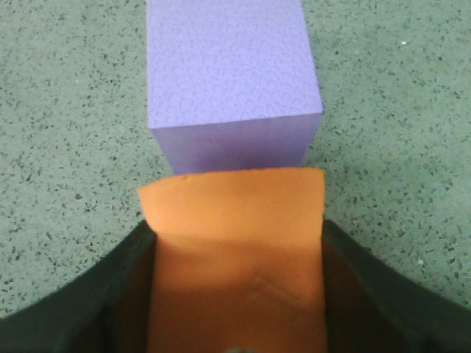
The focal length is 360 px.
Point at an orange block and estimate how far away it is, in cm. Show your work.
Location: (239, 282)
Endpoints: (155, 262), (320, 260)
Apparent size = √((320 - 155)² + (262 - 260)²) = 165 px
Real size ≈ 4.7 cm
Distance = focal length × real size / apparent size = 360 × 4.7 / 165 = 10.3 cm
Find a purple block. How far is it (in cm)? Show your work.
Location: (236, 104)
Endpoints: (148, 87), (316, 83)
Apparent size = √((316 - 148)² + (87 - 83)²) = 168 px
Real size ≈ 6.0 cm
Distance = focal length × real size / apparent size = 360 × 6.0 / 168 = 12.9 cm
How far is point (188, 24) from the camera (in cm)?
13.9
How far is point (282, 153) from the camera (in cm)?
15.3
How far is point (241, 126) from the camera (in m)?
0.127
